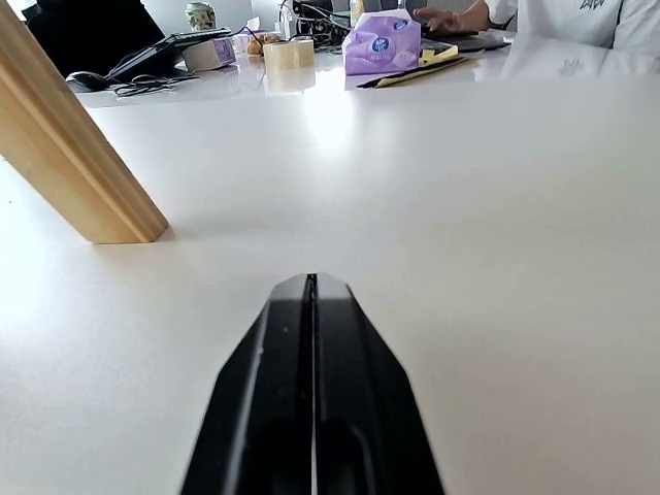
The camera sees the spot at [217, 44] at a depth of 29.4 inches.
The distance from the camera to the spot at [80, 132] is 6.3 inches.
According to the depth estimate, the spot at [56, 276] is 7.0 inches from the camera.
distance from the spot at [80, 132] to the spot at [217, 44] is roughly 29.7 inches
